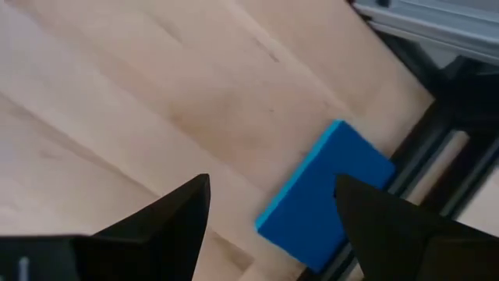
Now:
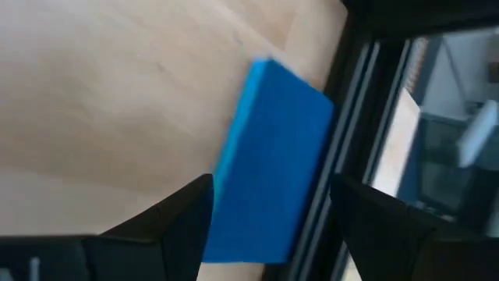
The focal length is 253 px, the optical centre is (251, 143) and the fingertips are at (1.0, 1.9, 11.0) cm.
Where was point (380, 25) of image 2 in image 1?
[460, 115]
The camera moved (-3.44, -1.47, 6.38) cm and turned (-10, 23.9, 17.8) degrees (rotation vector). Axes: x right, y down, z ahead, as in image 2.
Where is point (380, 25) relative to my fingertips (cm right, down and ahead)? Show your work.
Match in image 1: (460, 115)
Lens distortion: small
Corrected for the turn = (460, 115) rotated by (10, -23.9, -17.8) degrees = (308, 40)
Disparity in x = 308 - 380 = -72 px
Pixels from centre = 308 - 251 = 57 px
Depth = (focal length * move right - pixels from centre * move ahead) / disparity = (253 * (-3.44) - 57 * 6.38) / (-72) = (-870.32 - 363.66) / (-72) = -1233.98 / (-72) = 17.1 cm
Right of the camera = (x - centre x) * depth / focal length = (380 - 251) * 17.1 / 253 = 8.7 cm
Down from the camera = (y - centre y) * depth / focal length = (25 - 143) * 17.1 / 253 = -8.0 cm
From the fingertips = (right, down, depth) - fingertips = (8.7, -8.0, 17.1) - (1.0, 1.9, 11.0) = (7.7, -9.9, 6.1) cm
If I closed now, would that point be between the fingertips? no
